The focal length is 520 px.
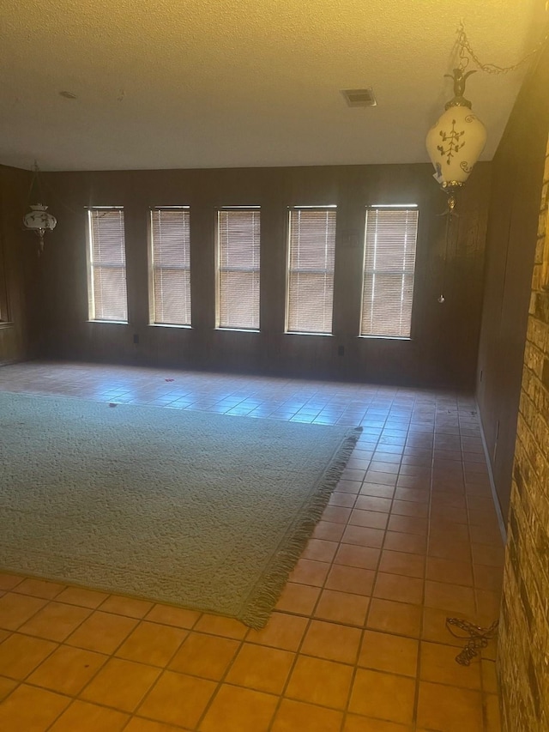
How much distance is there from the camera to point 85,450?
3.71 m

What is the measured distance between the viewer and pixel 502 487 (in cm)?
279

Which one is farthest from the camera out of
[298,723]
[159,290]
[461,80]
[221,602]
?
[159,290]

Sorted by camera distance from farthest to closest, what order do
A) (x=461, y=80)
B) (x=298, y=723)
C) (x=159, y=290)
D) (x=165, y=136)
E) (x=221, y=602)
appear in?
(x=159, y=290), (x=165, y=136), (x=461, y=80), (x=221, y=602), (x=298, y=723)

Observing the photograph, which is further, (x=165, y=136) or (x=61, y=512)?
(x=165, y=136)

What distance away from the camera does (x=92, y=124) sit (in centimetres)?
427

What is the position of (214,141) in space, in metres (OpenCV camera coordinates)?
(-0.54, -2.02, 4.72)

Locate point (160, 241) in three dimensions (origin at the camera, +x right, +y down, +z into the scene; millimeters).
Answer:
(-1396, -1528, 6441)

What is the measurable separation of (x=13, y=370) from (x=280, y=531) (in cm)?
492

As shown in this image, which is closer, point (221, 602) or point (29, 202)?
point (221, 602)

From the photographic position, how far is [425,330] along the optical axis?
5.77 metres

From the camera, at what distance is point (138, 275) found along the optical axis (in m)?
6.55

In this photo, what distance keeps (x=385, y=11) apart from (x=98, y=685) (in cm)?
285

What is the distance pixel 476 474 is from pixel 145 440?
2343 mm

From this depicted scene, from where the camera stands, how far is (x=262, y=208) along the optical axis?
19.7ft

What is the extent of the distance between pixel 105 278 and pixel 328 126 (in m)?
3.76

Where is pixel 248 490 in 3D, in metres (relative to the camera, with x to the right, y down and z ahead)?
(-0.15, 0.73, 3.09)

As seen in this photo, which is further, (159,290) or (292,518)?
(159,290)

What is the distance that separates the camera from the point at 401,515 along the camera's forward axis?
9.36 feet

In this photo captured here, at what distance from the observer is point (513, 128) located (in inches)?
140

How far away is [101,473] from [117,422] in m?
1.08

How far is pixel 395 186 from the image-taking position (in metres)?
5.59

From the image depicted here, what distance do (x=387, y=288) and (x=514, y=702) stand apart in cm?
484
